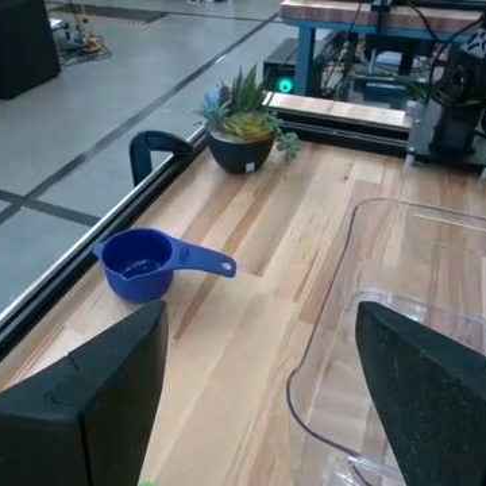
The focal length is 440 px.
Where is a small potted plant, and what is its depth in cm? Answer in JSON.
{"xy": [242, 123], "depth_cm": 60.9}
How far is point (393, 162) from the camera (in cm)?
67.1
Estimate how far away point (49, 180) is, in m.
2.38
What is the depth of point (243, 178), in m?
0.64
